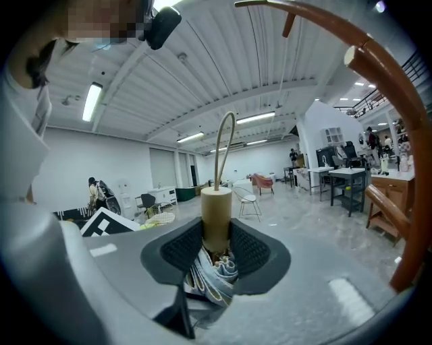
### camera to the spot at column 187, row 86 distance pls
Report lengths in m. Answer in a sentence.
I'd estimate 1.63 metres.

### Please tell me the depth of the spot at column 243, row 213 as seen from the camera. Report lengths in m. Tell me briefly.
Roughly 2.40 metres.

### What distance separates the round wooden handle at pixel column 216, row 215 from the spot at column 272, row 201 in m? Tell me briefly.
Roughly 3.29 metres.

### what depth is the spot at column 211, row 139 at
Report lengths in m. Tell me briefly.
Around 4.36 metres.

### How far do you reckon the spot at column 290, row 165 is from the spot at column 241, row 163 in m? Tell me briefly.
Straight line: 2.37 metres.

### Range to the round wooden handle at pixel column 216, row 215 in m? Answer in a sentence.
I'd estimate 0.10 metres.

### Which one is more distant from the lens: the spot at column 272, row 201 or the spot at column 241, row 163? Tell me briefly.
The spot at column 241, row 163, I'd say.

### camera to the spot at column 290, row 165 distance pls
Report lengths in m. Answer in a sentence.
The spot at column 290, row 165 sits about 4.17 metres away.

